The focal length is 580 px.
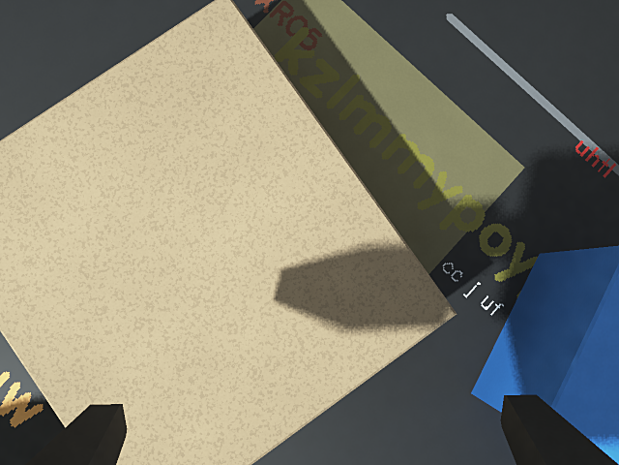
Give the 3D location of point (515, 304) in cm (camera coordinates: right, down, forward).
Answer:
(7.4, 2.6, 20.8)

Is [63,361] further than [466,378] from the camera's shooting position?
No

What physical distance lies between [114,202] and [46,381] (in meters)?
0.06

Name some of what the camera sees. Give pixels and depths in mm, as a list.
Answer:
- box (199, 252): 174 mm
- block (564, 343): 161 mm

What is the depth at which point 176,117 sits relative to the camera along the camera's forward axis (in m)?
0.18

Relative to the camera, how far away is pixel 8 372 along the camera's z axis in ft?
0.66

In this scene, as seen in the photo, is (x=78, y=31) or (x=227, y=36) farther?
(x=78, y=31)

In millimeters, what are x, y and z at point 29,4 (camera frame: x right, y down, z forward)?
(-103, -83, 211)

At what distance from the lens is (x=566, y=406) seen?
0.494 feet

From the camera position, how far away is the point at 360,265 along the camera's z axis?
17.5cm

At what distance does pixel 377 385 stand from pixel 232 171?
92 millimetres

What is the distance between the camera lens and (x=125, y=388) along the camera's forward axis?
0.557 feet

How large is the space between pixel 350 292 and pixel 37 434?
0.397ft

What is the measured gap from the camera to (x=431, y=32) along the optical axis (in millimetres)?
216

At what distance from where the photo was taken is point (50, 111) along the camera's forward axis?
0.576 feet

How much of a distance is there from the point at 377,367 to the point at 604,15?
0.16m

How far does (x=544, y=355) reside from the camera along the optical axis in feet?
0.55

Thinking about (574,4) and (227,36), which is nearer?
(227,36)
